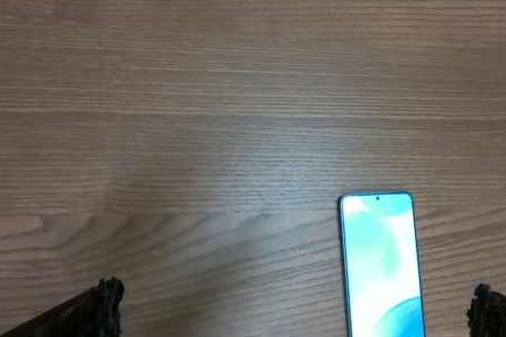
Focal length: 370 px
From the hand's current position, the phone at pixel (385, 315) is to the right.
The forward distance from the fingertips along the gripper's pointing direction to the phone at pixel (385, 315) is 18 cm.
